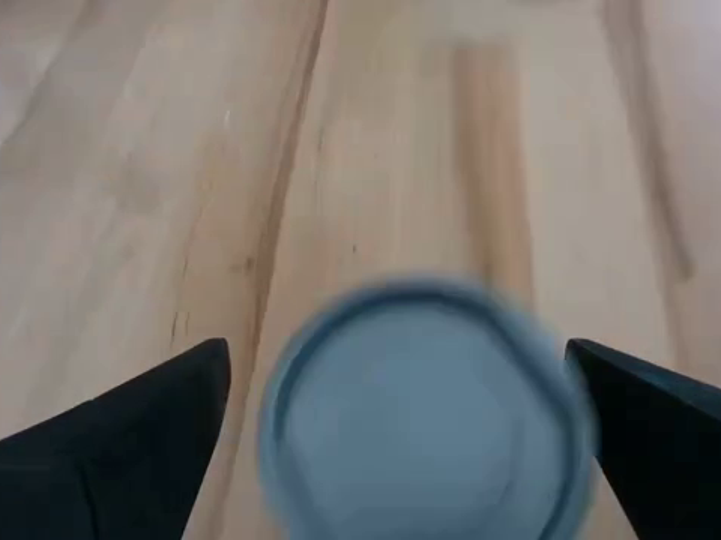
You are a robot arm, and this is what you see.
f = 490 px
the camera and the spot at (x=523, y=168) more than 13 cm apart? Yes
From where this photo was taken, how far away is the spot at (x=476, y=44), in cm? 23.2
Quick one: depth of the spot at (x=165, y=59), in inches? 9.6
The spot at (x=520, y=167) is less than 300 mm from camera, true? Yes
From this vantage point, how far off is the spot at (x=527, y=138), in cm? 20.2
